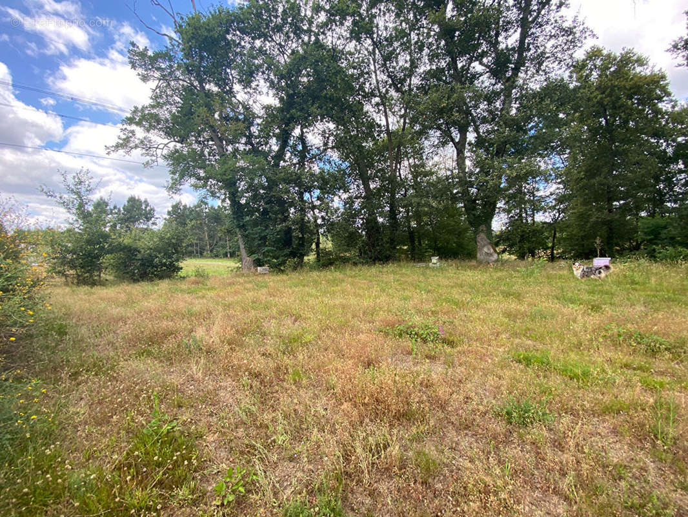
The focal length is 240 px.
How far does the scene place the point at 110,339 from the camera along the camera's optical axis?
462cm

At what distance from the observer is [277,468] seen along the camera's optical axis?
2.05 m

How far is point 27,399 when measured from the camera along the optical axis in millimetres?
2834

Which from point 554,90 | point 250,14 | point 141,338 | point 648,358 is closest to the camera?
point 648,358

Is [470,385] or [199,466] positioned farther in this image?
[470,385]

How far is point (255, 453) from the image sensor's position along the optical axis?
2.22 metres

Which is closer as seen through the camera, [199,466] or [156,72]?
[199,466]

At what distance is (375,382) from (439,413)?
0.76 metres

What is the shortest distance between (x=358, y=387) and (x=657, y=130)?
25.3 metres

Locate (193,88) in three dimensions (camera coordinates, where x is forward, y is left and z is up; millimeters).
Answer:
(15305, 9814, 11033)

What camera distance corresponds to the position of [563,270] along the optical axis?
9.88 meters

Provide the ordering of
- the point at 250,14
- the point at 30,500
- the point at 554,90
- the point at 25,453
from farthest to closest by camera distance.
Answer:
the point at 250,14 > the point at 554,90 > the point at 25,453 > the point at 30,500

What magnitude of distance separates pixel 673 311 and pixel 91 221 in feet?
80.4

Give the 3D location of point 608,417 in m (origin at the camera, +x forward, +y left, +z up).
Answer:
(2.38, -2.67, -1.60)

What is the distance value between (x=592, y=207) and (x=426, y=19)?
1669 centimetres

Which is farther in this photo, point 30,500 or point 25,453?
point 25,453

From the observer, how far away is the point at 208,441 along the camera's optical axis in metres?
2.35

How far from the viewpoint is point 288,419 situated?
2574mm

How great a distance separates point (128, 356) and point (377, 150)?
18.5 m

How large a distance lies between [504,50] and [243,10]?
15533 mm

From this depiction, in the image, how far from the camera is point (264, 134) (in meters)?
15.6

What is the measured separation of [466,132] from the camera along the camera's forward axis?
46.2 feet

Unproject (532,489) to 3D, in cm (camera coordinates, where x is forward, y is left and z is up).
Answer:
(178, -142, -174)
